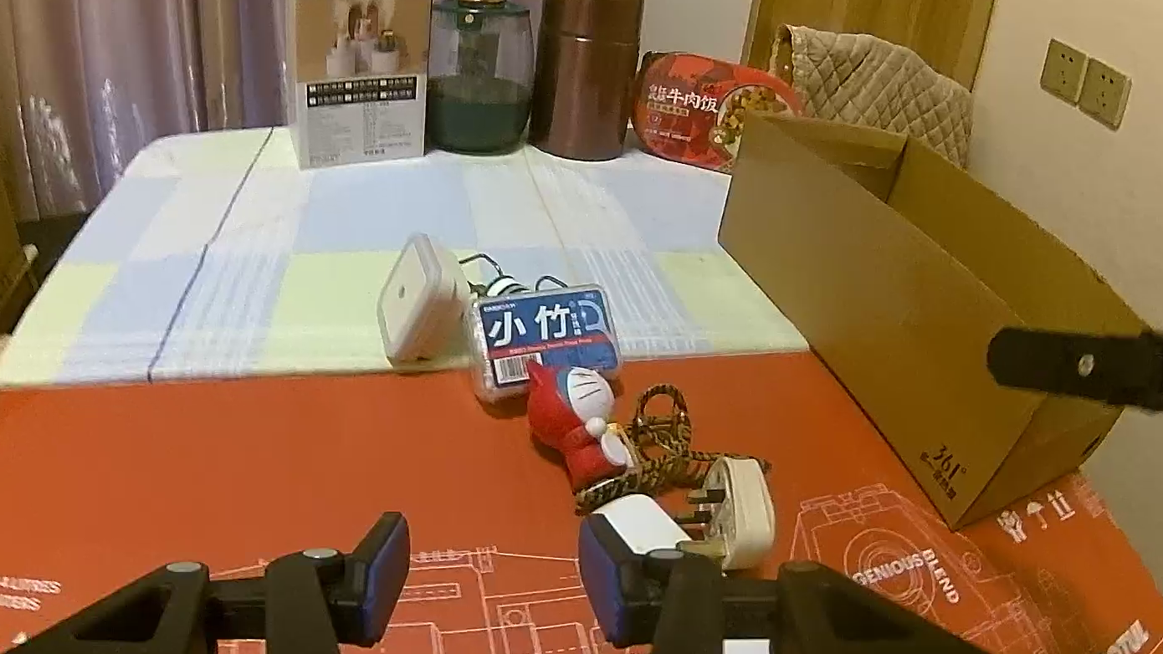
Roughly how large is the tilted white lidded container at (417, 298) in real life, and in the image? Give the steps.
True size ~ 7.6 cm
Edge pixels: (414, 367), (436, 242)
Size in pixels = sqrt((436 - 414)**2 + (367 - 242)**2) = 127 px
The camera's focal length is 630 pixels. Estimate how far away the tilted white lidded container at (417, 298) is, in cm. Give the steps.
Distance = focal length * true size / size in pixels = 630 * 7.6 / 127 = 37.7 cm
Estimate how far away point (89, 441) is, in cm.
30.3
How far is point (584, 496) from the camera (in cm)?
29.3
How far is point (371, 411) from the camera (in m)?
0.346
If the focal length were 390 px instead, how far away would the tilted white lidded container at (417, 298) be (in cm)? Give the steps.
Distance = focal length * true size / size in pixels = 390 * 7.6 / 127 = 23.3 cm
